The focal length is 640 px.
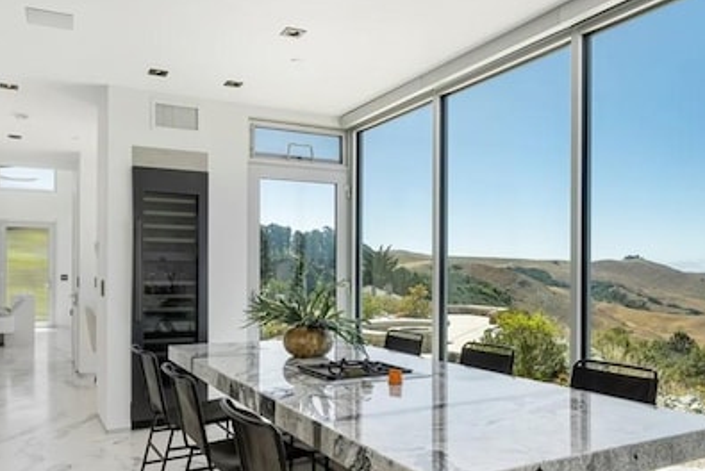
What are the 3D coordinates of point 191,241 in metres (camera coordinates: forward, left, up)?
(5.40, 1.34, -0.06)

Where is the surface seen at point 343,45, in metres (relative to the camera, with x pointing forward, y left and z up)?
(4.26, 0.05, 1.22)

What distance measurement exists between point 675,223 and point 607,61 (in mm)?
1019

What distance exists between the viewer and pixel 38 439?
186 inches

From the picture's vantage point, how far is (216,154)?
5.57 m

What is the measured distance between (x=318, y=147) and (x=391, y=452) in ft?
15.9

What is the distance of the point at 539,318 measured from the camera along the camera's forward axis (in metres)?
3.89

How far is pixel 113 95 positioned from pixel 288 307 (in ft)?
9.09

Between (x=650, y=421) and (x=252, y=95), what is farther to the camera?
(x=252, y=95)

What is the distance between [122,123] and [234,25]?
1.72 meters

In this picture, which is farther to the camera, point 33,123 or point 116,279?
point 33,123

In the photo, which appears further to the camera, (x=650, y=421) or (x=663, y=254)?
(x=663, y=254)

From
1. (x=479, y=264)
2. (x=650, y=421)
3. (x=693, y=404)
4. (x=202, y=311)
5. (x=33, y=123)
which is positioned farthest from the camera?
(x=33, y=123)

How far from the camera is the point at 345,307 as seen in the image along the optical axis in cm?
613

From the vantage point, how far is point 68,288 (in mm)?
12422

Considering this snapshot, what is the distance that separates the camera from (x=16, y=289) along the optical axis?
12749mm

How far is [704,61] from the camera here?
3077 millimetres

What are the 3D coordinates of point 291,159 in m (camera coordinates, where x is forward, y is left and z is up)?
(6.06, 0.56, 0.70)

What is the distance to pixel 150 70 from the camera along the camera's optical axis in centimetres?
476

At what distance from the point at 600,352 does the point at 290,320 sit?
5.63 ft

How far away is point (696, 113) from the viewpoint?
308cm

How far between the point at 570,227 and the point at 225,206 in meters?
3.06

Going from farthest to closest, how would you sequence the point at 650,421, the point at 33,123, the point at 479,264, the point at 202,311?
1. the point at 33,123
2. the point at 202,311
3. the point at 479,264
4. the point at 650,421
